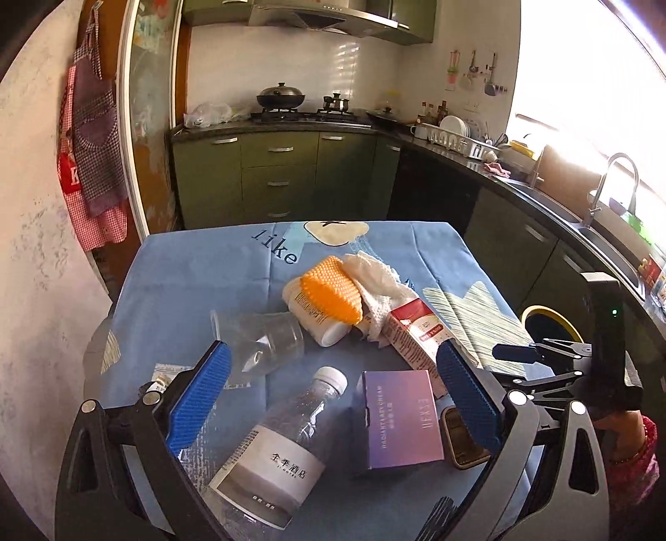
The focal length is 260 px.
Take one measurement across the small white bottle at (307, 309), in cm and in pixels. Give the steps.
Physical size ≈ 8.9 cm
Edges: (284, 287), (340, 340)
Apparent size = √((340 - 284)² + (340 - 287)²) = 77 px
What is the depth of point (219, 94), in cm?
135.5
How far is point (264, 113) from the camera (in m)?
1.379
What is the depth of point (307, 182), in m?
1.529
